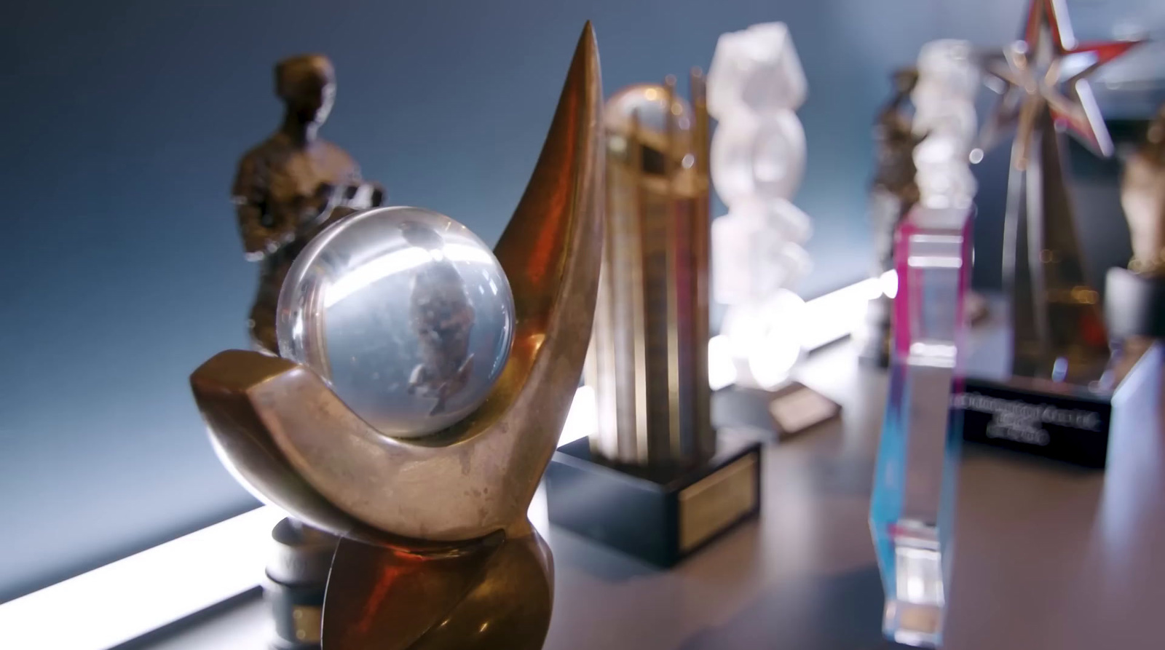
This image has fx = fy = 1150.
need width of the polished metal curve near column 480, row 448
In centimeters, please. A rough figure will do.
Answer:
Roughly 13 cm.
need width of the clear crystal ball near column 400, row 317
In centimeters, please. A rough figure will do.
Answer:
Roughly 8 cm.
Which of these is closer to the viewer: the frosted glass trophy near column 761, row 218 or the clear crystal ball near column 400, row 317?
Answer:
Pretty sure it's the clear crystal ball.
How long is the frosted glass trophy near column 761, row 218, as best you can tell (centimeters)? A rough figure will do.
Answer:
I'd put the frosted glass trophy near column 761, row 218 at 27 cm.
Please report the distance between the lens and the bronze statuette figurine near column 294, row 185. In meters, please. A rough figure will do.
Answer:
Its depth is about 0.51 m.
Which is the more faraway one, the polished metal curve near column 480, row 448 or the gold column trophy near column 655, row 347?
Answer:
the gold column trophy
